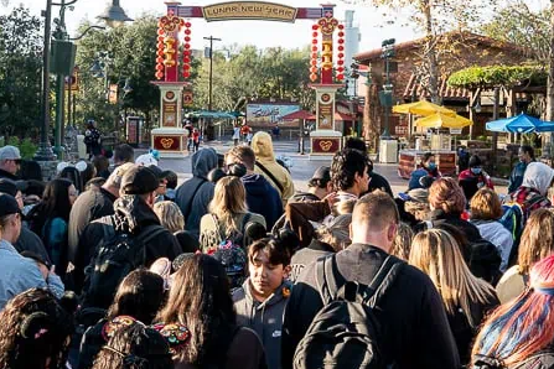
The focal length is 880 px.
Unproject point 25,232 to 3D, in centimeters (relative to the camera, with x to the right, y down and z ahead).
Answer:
(-163, 31, 569)

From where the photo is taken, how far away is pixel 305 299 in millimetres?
3897

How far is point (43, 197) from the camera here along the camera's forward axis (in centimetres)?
761

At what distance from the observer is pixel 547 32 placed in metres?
29.5

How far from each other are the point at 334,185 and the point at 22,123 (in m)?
26.9

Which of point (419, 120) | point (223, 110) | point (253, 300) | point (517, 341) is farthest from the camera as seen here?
point (223, 110)

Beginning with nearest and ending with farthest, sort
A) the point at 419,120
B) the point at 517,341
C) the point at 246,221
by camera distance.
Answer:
the point at 517,341, the point at 246,221, the point at 419,120

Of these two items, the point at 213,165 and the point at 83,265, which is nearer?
the point at 83,265

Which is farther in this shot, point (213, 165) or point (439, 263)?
point (213, 165)

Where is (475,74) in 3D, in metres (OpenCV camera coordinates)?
(8.02, -4.44, 35.53)

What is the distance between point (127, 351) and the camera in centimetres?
252

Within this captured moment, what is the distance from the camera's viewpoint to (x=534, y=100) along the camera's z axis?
37602mm

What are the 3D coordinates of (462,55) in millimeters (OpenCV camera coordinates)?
(8755, -6106, 41342)

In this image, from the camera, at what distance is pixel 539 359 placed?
3.10 m

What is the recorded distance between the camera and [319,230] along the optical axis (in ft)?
18.5

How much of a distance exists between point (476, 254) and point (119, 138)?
38.0m

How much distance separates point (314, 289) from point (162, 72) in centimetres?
2469

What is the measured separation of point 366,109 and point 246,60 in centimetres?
3139

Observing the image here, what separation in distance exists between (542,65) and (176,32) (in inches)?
530

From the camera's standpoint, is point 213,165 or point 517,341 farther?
point 213,165

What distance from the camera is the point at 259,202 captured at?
7760 millimetres

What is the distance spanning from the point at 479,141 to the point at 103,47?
21531 mm

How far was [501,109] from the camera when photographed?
39.7 meters
